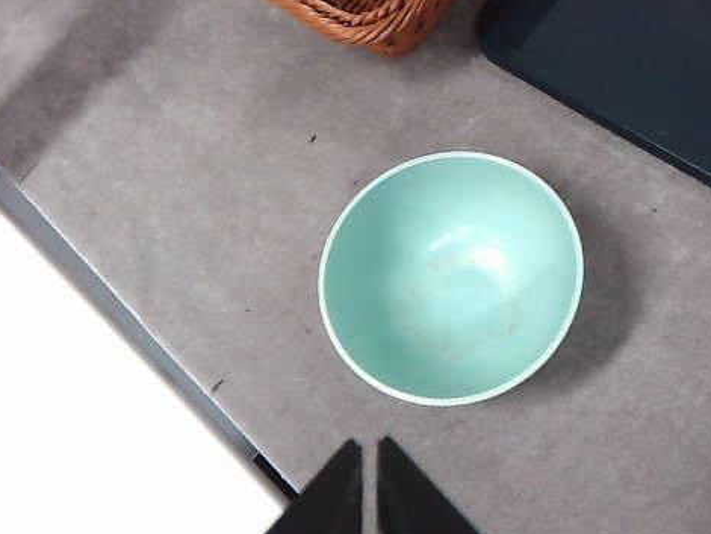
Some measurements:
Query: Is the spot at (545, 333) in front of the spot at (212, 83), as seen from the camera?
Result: Yep
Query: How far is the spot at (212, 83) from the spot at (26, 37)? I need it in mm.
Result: 184
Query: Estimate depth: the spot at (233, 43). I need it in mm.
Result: 470
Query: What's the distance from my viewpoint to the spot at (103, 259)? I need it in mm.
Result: 443
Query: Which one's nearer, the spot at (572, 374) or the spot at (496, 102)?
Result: spot at (572, 374)
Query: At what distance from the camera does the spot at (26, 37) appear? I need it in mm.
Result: 540
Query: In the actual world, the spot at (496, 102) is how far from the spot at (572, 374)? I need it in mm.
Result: 161
